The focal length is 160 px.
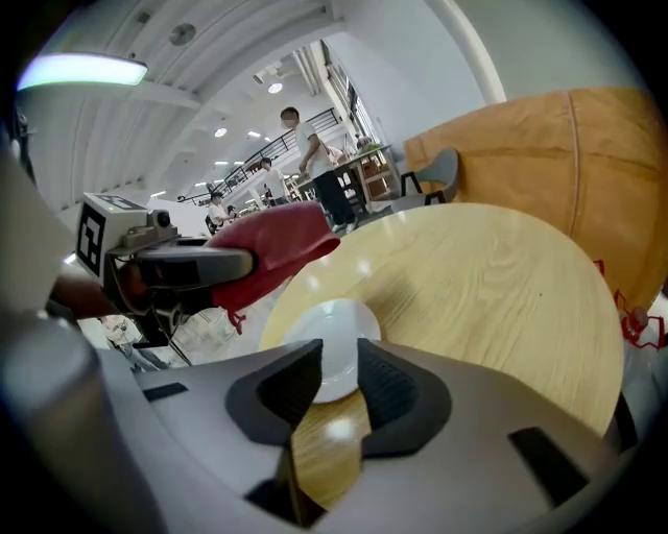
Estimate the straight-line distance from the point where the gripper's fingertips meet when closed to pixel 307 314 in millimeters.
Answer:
161

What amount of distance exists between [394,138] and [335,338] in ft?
8.421

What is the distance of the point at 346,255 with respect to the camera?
0.397 meters

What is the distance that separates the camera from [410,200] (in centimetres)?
119.2

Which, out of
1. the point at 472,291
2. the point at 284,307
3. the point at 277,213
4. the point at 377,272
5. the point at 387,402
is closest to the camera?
the point at 387,402

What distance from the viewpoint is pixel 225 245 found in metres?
0.123

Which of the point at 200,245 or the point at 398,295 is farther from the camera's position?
the point at 398,295

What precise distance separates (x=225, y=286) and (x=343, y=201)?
6.330 feet

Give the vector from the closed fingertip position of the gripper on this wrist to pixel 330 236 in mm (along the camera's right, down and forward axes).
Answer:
(2, -79, 58)

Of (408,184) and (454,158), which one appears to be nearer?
(454,158)

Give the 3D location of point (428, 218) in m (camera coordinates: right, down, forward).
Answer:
(0.238, -0.109, 0.358)

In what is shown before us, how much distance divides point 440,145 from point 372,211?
1.327m

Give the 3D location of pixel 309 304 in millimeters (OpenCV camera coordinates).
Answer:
(-51, 85, 298)

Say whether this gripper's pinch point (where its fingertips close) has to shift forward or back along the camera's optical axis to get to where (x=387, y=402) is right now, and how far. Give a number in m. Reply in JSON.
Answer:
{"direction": "back", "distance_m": 0.042}

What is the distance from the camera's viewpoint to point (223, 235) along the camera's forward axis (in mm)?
124

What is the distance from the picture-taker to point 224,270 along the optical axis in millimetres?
112

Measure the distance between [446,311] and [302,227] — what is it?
0.195 metres

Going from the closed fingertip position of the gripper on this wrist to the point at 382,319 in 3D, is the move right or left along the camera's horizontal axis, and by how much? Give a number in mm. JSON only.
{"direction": "right", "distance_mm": 71}

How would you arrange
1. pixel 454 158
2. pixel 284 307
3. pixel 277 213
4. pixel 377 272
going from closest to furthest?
1. pixel 277 213
2. pixel 377 272
3. pixel 284 307
4. pixel 454 158

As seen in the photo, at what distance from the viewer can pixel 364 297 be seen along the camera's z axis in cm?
24.9

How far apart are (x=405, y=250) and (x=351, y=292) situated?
0.459 feet

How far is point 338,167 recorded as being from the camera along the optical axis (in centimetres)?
204.5

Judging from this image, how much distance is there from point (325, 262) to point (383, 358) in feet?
1.144

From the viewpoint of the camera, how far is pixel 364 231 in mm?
465

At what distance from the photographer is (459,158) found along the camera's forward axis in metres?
0.764

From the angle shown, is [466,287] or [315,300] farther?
[315,300]

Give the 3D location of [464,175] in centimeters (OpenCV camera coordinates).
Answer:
(86.8, -57.2, 79.1)
